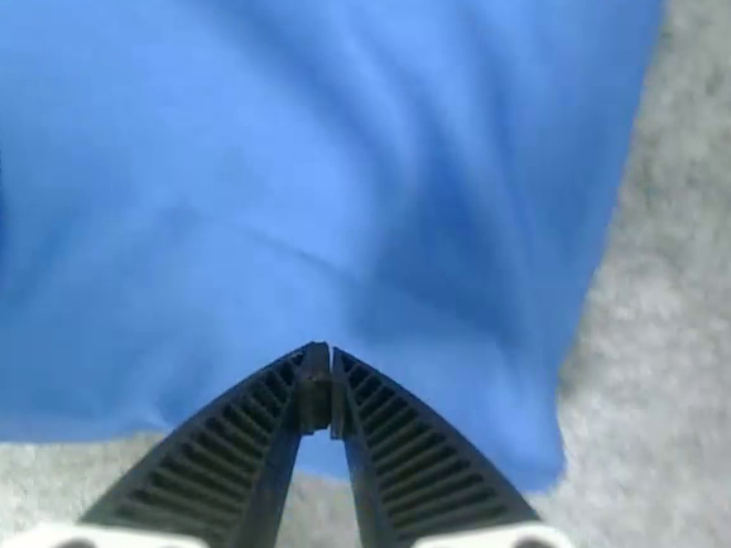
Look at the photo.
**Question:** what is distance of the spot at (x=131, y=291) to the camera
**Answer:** approximately 0.156m

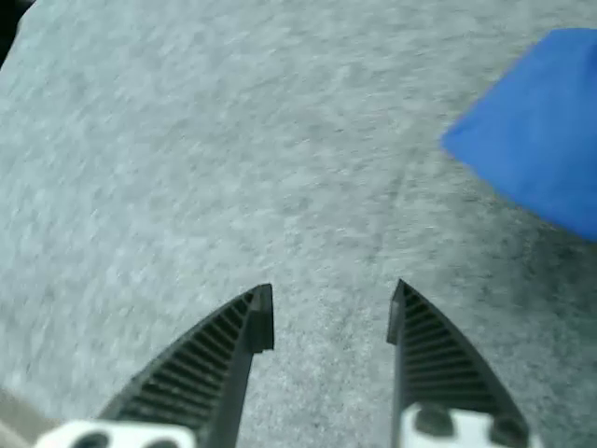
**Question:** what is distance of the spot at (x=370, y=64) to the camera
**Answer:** approximately 0.288m

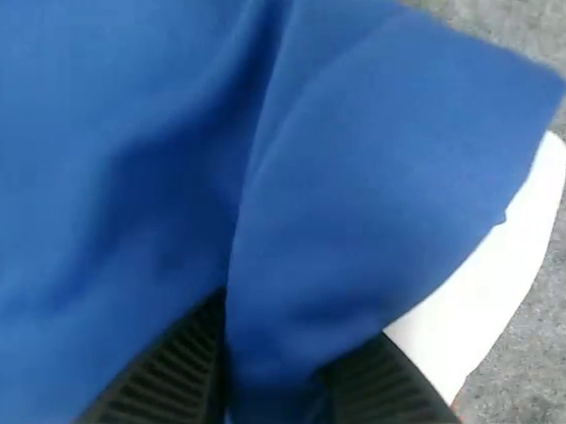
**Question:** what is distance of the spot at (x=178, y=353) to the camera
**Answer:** approximately 0.099m

